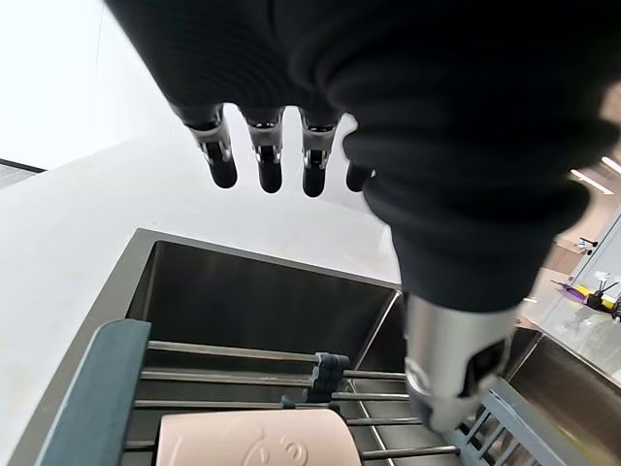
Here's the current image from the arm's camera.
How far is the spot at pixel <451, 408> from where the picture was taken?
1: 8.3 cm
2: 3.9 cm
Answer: 1: 8.3 cm
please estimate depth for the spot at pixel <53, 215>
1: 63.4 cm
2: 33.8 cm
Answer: 2: 33.8 cm
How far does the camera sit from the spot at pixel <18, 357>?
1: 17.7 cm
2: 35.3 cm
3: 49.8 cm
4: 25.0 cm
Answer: 1: 17.7 cm
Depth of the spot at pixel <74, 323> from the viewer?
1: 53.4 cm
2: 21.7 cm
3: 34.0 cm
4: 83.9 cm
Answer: 2: 21.7 cm
